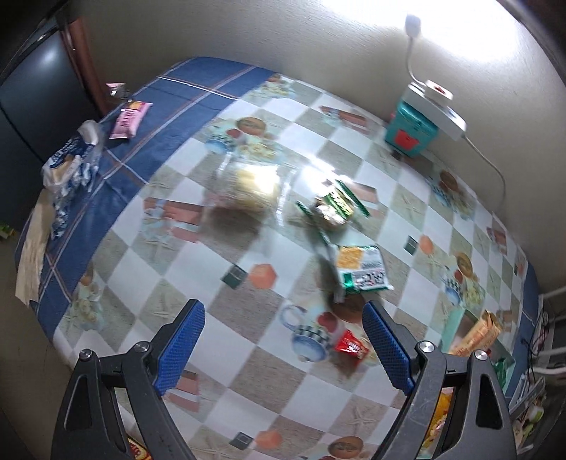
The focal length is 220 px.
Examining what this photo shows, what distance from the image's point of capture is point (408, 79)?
0.26m

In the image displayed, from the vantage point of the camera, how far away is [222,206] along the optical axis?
0.812ft

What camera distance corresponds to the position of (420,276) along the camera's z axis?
258 mm

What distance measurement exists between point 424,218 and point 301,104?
29.3 cm

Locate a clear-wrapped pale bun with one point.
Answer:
(247, 187)

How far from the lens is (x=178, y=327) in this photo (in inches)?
3.28

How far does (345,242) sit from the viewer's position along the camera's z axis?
0.860 ft

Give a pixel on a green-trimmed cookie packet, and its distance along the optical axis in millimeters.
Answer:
(332, 205), 250 millimeters

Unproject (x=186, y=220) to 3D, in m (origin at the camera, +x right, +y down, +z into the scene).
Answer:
(-0.118, -0.028, 0.249)

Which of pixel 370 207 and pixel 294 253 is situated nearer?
pixel 294 253

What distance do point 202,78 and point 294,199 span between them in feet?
1.22

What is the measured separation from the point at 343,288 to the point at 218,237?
15.1cm

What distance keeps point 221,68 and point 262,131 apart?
0.27 m

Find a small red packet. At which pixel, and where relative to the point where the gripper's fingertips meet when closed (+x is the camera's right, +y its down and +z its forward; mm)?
(352, 345), offset (77, 77, 81)

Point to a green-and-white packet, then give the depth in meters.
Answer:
(362, 269), 0.226 meters

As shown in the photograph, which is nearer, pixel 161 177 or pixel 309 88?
pixel 161 177

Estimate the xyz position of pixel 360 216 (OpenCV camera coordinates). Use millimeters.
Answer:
(105, -36, 276)

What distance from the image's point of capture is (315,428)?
7.23 inches

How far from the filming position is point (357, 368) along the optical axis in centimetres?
21.3

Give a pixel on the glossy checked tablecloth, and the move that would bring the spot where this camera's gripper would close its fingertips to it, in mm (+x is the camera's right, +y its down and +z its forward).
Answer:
[247,371], offset (-37, 103, 72)

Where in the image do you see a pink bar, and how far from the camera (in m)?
(129, 118), 0.263 m

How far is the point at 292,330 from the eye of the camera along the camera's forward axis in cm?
22.2

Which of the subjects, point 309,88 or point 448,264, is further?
point 309,88
